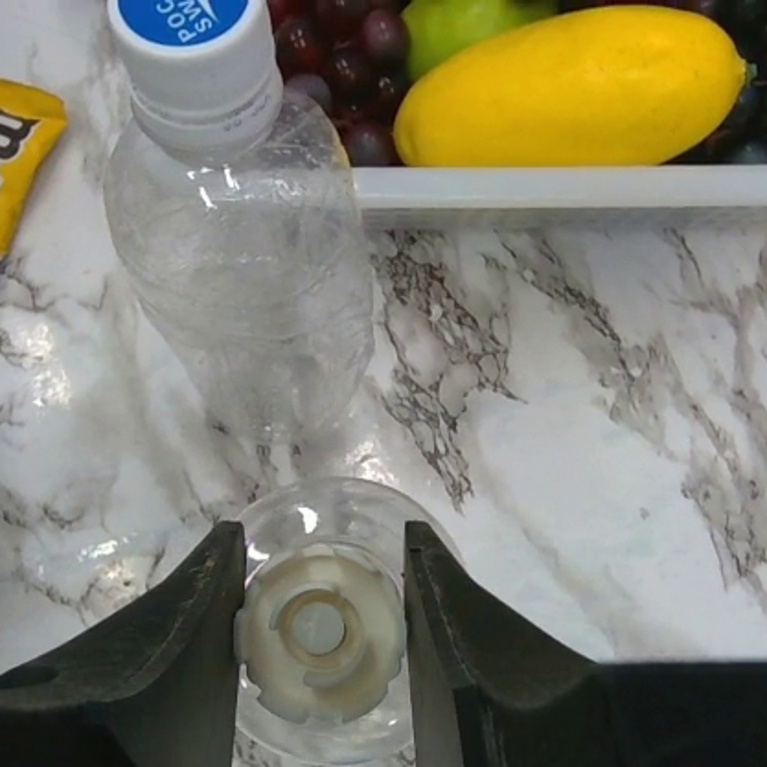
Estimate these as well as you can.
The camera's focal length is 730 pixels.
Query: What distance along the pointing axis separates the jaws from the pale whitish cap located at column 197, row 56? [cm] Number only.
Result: 5.6
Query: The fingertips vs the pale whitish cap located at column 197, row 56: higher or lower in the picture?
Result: lower
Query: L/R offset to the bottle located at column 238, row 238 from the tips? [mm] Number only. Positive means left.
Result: 22
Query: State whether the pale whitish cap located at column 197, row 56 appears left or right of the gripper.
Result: left
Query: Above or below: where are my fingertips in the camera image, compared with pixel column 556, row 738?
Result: above
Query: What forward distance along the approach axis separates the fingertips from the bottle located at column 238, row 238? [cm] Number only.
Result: 7.1
